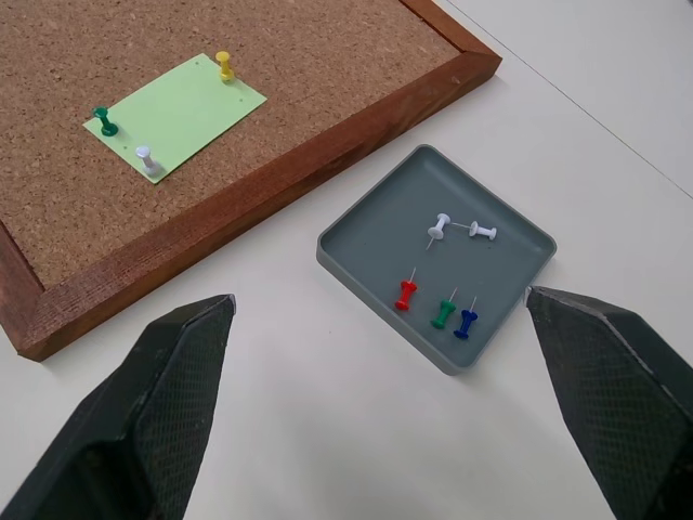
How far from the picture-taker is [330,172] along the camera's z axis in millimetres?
224

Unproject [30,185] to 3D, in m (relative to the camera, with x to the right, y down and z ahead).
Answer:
(-0.139, -0.035, 0.189)

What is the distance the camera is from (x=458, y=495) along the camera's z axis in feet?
0.569

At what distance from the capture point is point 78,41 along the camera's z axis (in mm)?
228

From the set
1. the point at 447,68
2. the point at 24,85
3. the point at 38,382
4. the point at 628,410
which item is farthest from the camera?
the point at 447,68

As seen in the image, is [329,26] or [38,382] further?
[329,26]

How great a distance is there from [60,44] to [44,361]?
0.169 m

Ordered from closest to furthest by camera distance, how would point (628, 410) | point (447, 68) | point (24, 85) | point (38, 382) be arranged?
point (628, 410) < point (38, 382) < point (24, 85) < point (447, 68)

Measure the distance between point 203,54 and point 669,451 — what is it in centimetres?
25.9

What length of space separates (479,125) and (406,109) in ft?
0.178

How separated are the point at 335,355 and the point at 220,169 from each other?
10.5 cm

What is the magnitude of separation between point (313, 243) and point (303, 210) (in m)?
0.019

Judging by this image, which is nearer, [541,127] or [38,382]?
[38,382]

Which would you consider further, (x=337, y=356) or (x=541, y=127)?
(x=541, y=127)

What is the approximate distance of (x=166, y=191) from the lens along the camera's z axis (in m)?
0.198

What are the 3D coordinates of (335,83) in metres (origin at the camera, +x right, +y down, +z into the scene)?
(-0.003, -0.103, 0.241)

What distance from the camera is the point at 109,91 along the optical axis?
0.217m

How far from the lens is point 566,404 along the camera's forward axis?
0.084 meters

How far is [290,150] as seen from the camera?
216mm

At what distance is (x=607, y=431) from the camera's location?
0.071 metres

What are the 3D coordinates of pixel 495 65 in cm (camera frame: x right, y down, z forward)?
(10.0, -12.7, 26.9)

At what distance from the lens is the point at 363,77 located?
9.73 inches
